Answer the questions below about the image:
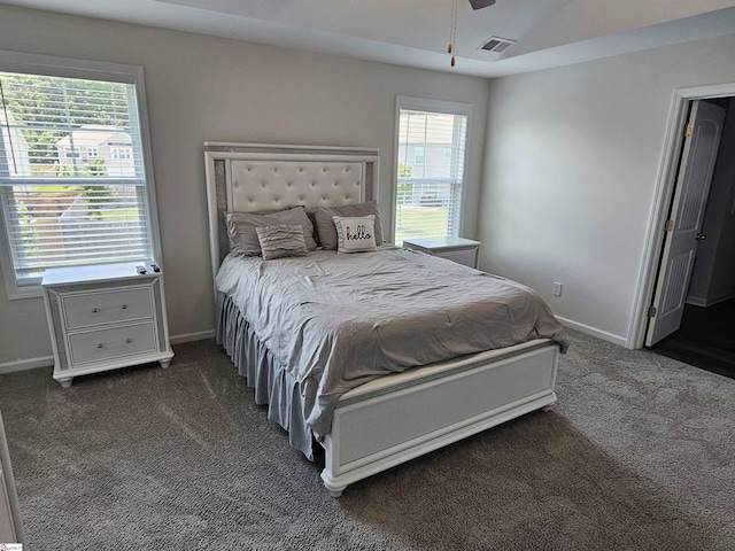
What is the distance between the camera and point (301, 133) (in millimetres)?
3787

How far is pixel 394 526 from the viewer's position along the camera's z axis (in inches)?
73.7

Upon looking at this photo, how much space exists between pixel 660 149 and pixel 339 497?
3.41m

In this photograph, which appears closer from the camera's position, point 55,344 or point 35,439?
point 35,439

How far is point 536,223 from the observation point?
14.5 feet

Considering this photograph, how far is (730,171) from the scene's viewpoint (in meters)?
4.68

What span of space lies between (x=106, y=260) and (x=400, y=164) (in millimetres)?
2774

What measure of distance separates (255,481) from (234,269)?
1.56m

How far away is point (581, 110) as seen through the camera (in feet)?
12.7

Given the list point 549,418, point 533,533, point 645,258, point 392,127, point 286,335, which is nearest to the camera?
point 533,533

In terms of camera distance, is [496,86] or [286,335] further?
[496,86]

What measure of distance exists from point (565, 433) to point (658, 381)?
1150mm

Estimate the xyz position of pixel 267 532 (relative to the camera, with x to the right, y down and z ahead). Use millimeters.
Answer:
(-423, 1082, 1830)

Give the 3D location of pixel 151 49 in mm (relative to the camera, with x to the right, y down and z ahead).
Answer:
(-1548, -1614, 3105)

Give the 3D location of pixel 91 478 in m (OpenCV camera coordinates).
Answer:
(-1.34, 0.98, 2.10)

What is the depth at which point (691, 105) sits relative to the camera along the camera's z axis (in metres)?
3.27

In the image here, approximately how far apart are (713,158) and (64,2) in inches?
199

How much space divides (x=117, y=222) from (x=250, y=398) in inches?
66.8

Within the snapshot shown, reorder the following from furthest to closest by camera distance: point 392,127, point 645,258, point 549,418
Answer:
point 392,127 → point 645,258 → point 549,418

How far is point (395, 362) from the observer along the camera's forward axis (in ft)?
6.81

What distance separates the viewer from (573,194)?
159 inches

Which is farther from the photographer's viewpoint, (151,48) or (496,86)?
(496,86)

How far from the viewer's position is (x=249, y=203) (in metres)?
3.60
